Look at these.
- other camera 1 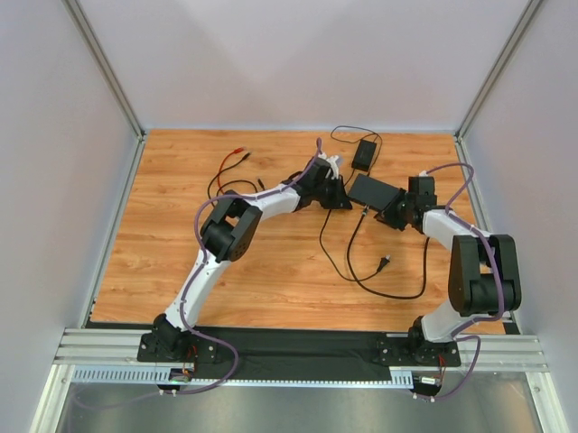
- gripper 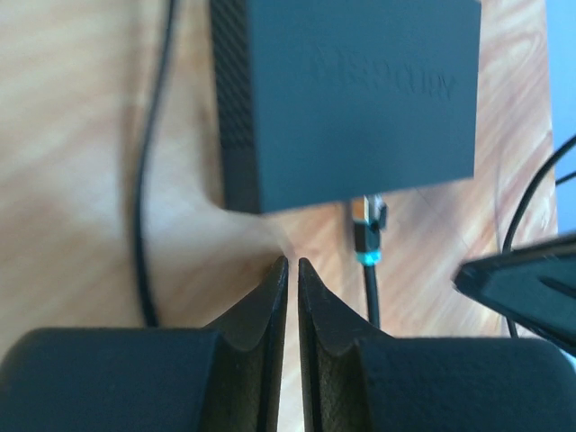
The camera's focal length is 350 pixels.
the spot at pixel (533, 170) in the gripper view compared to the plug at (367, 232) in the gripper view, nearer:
the plug at (367, 232) in the gripper view
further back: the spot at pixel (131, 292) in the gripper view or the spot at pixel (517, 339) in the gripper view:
the spot at pixel (131, 292) in the gripper view
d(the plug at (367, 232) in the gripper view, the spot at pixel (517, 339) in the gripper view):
13.1cm
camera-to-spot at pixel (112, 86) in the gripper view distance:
10.3cm
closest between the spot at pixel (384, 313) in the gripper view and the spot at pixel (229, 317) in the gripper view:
the spot at pixel (229, 317) in the gripper view
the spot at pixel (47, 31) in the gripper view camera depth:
9.2cm
